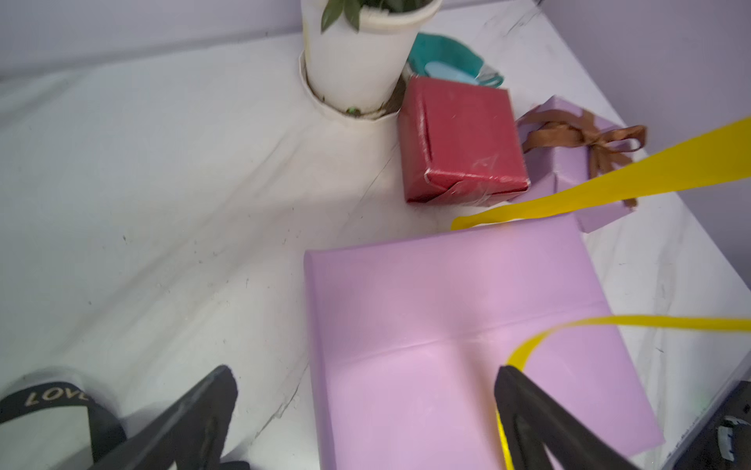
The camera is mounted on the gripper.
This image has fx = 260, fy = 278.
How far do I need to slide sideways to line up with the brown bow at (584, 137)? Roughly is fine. right 28 centimetres
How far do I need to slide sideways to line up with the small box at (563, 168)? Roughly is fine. right 24 centimetres
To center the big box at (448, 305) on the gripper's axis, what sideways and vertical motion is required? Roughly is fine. right 5 centimetres and down 4 centimetres
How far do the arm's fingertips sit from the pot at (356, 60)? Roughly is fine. 30 centimetres
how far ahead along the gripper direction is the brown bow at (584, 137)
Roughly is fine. 29 centimetres
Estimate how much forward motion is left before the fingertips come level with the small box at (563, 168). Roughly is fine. 26 centimetres
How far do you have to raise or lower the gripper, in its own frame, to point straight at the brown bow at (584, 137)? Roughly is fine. up 4 centimetres
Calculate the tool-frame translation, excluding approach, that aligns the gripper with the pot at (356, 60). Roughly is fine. left 1 centimetre and up 11 centimetres
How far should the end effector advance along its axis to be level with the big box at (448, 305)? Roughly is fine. 8 centimetres
